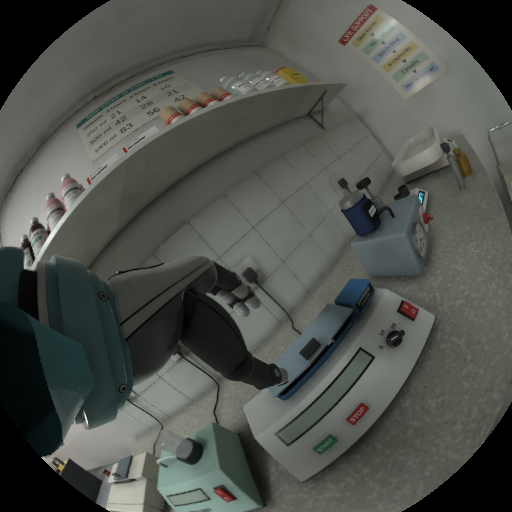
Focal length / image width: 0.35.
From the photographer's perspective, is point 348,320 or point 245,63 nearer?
point 348,320

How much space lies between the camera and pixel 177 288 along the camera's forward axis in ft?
0.246

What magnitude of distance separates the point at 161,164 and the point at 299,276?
1.806ft

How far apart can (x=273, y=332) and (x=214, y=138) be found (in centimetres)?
64.9

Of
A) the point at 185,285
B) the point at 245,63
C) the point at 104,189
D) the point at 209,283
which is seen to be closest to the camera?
the point at 185,285

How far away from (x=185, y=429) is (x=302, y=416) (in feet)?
1.492

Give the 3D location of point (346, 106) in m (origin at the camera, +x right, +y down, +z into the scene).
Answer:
(0.653, -1.079, 0.838)

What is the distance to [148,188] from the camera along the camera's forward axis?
1.370 feet

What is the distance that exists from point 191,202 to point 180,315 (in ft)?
1.730

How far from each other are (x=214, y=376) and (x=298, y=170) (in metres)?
0.819

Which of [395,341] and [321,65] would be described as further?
[321,65]

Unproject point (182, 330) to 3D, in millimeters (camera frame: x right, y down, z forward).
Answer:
(-35, 35, 74)

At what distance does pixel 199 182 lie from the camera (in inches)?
21.15

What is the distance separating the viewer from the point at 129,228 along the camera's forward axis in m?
0.464

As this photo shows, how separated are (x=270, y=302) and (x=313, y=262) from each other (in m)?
0.212

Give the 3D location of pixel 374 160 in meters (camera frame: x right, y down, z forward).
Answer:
(0.730, -0.589, 0.812)

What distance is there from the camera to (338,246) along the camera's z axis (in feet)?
2.152

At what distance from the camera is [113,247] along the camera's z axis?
444mm

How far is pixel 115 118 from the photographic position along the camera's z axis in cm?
44.2

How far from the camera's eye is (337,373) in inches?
7.58

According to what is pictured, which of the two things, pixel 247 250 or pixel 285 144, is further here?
pixel 285 144

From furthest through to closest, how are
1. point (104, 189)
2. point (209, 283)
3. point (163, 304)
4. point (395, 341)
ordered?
point (104, 189) → point (395, 341) → point (209, 283) → point (163, 304)

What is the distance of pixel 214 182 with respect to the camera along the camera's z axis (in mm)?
551
